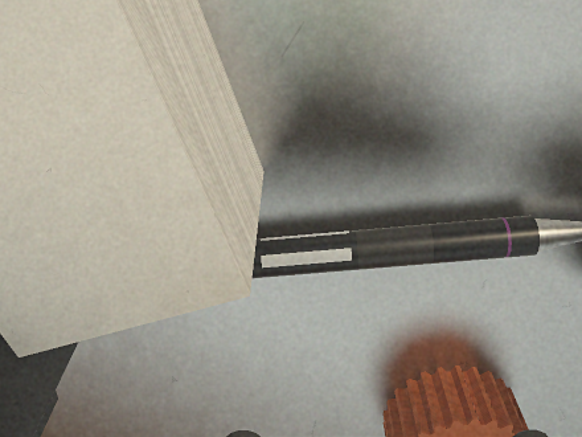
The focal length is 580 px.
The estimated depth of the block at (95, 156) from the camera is 0.069 metres.
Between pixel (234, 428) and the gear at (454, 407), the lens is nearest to the gear at (454, 407).
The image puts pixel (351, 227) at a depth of 0.121 metres.
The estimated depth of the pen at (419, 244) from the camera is 0.114 metres.
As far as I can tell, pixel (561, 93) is 0.107 metres from the camera.
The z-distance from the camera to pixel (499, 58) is 0.104 metres.
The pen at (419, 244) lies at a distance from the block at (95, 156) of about 0.067 metres.
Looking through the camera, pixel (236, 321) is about 0.133 metres away.
